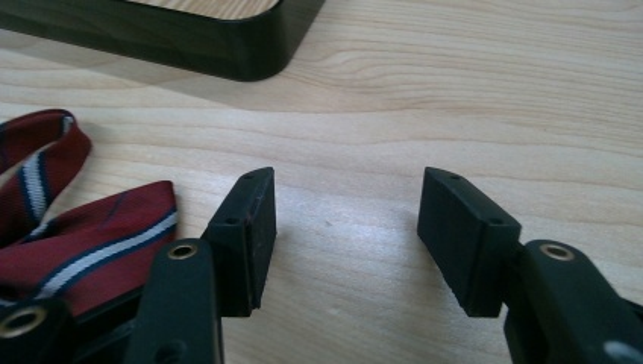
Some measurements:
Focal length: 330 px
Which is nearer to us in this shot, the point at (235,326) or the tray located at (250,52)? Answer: Going with the point at (235,326).
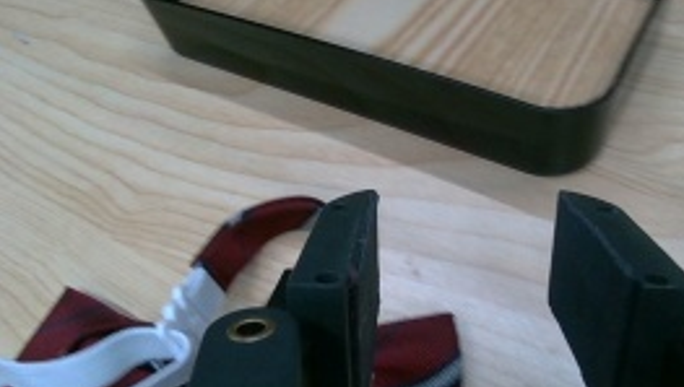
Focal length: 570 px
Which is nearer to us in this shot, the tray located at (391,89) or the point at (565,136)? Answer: Going with the point at (565,136).
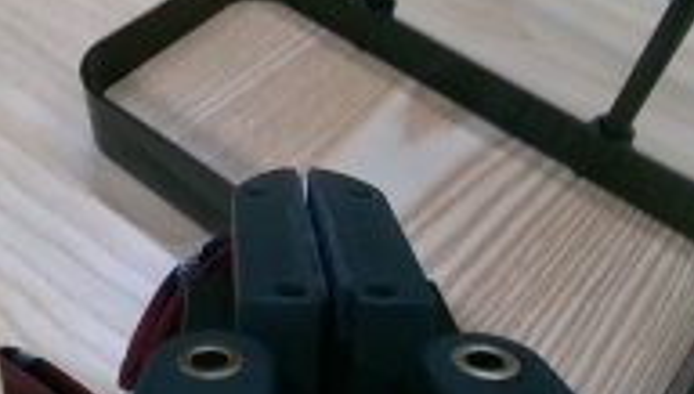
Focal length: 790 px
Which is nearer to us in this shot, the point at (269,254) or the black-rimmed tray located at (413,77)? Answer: Going with the point at (269,254).
